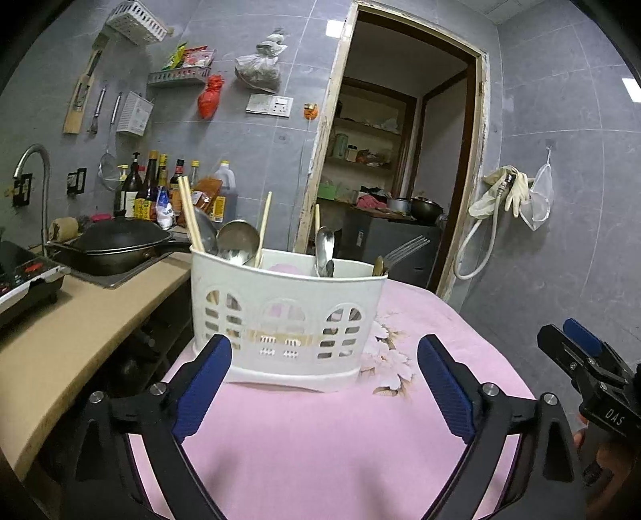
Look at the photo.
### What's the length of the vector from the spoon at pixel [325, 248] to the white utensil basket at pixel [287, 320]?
roughly 8.8 cm

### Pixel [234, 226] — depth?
roughly 22.2 cm

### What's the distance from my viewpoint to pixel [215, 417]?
roughly 16.9 cm

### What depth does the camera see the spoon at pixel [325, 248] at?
roughly 25.2 cm

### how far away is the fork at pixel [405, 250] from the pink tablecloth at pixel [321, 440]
roughly 19.4 cm

